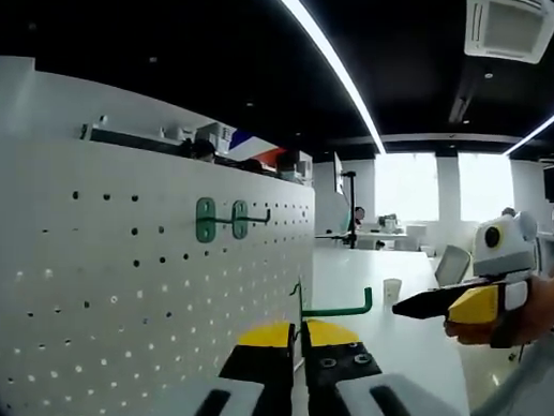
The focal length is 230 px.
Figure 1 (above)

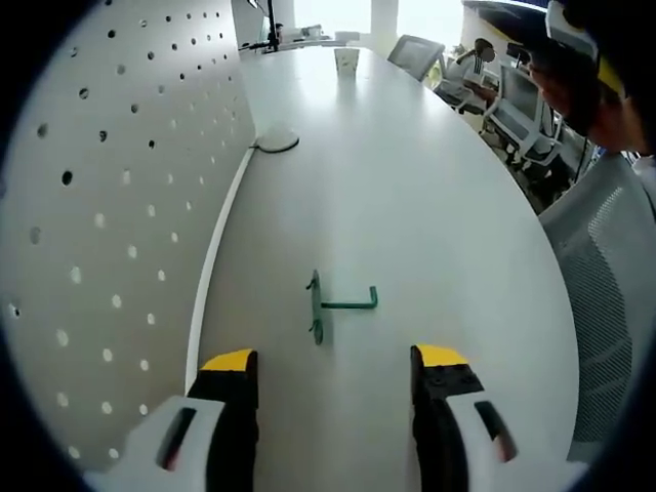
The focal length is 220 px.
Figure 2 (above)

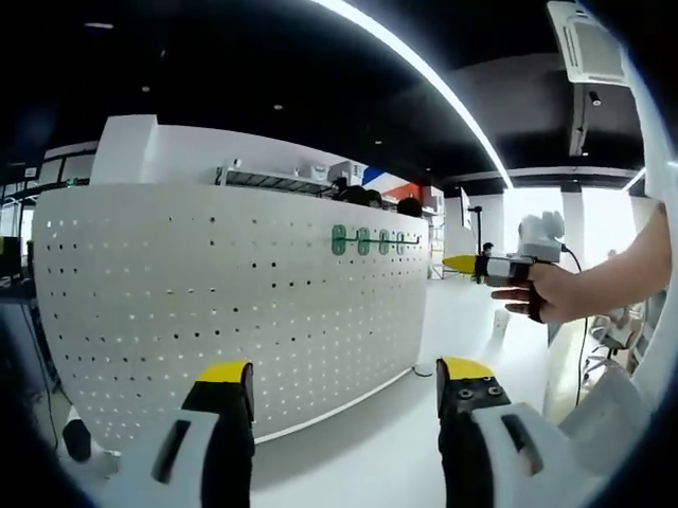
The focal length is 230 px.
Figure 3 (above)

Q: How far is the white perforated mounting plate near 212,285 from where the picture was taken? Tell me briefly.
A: Estimated at 21.8 cm.
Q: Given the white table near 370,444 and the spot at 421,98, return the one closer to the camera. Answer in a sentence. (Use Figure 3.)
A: The white table near 370,444 sits closer.
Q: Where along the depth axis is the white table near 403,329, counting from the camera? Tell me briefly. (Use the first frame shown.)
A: 48.8 cm, roughly.
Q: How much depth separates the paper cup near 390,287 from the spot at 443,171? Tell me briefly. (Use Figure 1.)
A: 380.9 cm behind.
